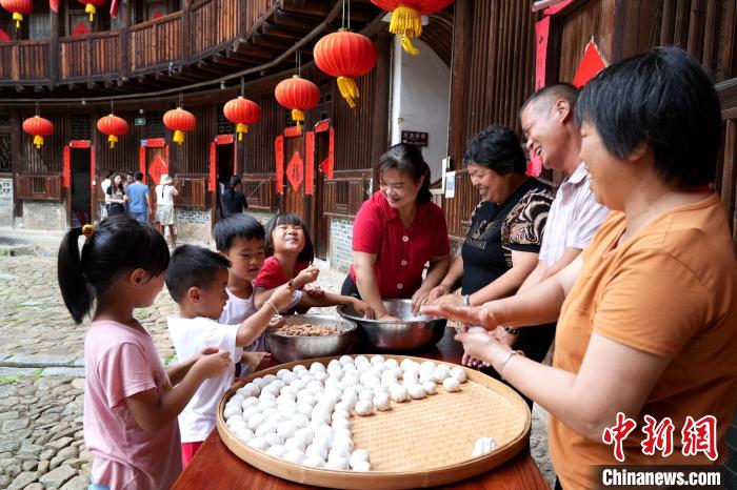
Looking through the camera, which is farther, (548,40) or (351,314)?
(548,40)

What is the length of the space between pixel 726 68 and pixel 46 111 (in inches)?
716

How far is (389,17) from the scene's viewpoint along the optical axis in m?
6.32

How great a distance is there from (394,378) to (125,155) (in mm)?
15920

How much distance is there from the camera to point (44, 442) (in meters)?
3.15

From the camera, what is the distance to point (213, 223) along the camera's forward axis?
45.6 ft

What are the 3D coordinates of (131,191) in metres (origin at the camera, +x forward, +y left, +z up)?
(11.46, 5.52, 1.24)

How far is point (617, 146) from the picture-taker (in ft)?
3.01

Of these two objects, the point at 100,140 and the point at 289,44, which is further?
the point at 100,140

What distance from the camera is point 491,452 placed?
3.86 feet

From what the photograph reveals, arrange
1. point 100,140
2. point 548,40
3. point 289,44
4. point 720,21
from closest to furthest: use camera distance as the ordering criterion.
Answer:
point 720,21 → point 548,40 → point 289,44 → point 100,140

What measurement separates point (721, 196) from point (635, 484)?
167 centimetres

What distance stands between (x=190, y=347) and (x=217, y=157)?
42.4ft

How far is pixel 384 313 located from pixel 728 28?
196 cm

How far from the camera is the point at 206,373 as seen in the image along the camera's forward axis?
150 centimetres

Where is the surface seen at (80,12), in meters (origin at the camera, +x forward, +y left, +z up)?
(15.17, 8.86, 7.18)

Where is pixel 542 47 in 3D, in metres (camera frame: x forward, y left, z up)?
(3.92, -1.39, 1.57)

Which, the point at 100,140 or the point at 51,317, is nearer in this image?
the point at 51,317

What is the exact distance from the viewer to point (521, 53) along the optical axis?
438 cm

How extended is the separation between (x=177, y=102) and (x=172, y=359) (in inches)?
453

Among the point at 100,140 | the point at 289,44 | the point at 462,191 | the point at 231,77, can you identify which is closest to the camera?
the point at 462,191

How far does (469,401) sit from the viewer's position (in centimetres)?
159

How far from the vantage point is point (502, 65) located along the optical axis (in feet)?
15.3
